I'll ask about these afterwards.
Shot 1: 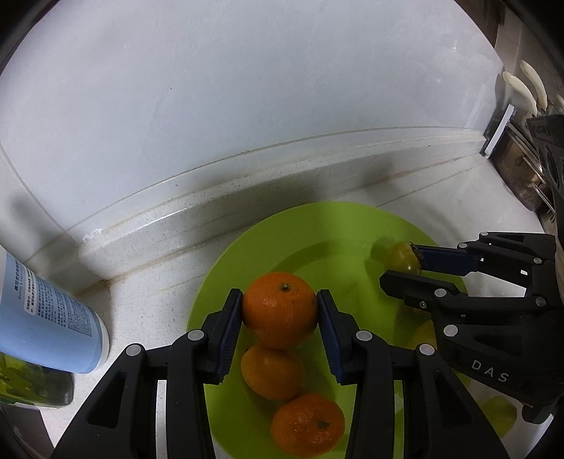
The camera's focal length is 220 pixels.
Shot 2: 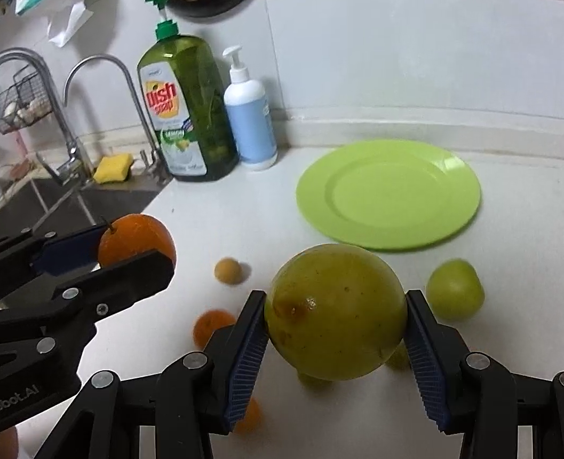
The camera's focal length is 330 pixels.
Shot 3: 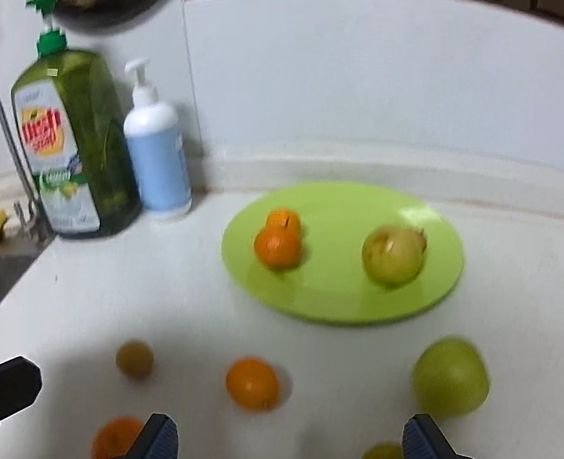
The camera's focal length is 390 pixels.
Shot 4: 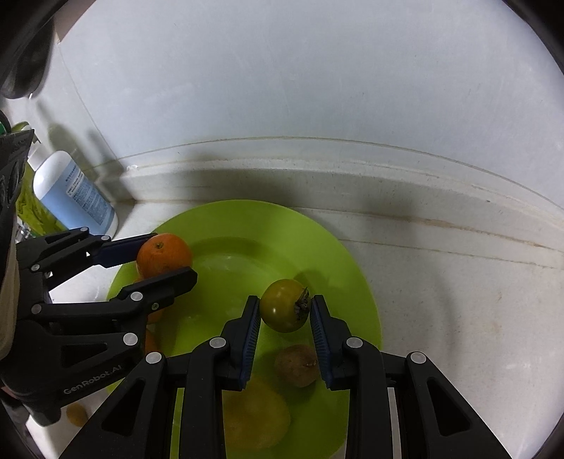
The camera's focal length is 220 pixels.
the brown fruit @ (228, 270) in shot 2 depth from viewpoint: 31.8 cm
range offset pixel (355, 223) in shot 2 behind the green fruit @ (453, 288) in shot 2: 13.3 cm
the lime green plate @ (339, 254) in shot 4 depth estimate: 14.2 cm
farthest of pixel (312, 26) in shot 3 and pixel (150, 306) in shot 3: Pixel (312, 26) in shot 3
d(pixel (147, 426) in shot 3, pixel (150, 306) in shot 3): 22.8 cm
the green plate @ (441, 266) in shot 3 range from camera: 30.9 cm
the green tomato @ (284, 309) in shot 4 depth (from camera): 10.6 cm
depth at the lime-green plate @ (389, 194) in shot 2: 37.9 cm
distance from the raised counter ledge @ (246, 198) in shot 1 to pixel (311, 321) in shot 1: 10.2 cm
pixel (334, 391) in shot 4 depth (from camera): 10.1 cm
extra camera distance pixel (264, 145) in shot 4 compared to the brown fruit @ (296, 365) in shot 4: 5.7 cm
